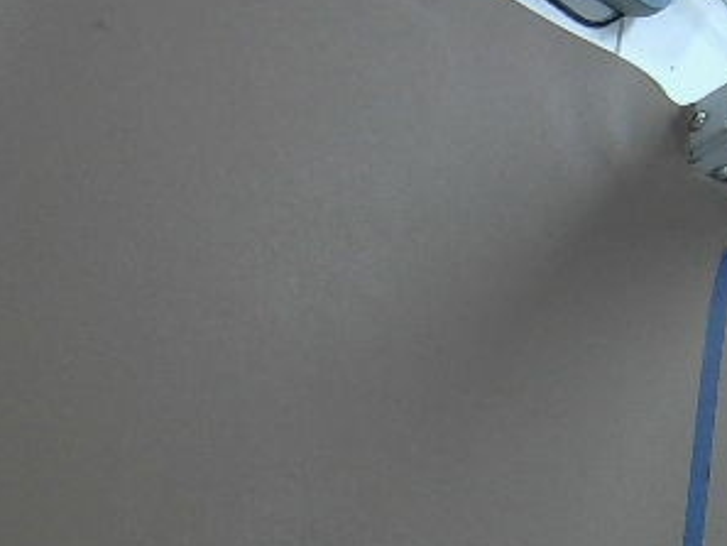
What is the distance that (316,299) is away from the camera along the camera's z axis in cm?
38.5

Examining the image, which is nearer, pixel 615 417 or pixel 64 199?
pixel 64 199

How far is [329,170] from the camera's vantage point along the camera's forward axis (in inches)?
16.10

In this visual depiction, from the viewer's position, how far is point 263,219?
38.6 centimetres

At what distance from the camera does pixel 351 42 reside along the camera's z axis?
0.436 metres

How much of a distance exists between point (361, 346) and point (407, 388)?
22 millimetres

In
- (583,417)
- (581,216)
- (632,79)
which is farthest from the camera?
(632,79)

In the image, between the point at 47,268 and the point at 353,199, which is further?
the point at 353,199

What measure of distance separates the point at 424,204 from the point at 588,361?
88mm

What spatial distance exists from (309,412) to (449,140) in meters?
0.132

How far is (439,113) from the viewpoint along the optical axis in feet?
1.469

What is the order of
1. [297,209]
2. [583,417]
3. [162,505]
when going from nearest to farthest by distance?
[162,505] → [297,209] → [583,417]

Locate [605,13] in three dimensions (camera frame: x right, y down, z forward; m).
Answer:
(0.138, -0.148, 0.696)

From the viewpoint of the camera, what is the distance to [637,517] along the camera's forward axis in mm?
428

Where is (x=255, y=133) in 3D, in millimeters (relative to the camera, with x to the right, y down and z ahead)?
(-37, -48, 397)

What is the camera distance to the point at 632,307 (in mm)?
467

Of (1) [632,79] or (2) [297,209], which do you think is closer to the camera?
(2) [297,209]

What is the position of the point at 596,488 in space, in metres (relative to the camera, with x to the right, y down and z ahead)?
(0.085, 0.079, 0.422)

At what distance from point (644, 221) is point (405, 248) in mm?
125

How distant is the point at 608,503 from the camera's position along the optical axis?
42.3 cm

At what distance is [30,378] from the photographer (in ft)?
1.052

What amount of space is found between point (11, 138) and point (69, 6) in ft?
0.180

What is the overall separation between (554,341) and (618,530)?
7.4 cm
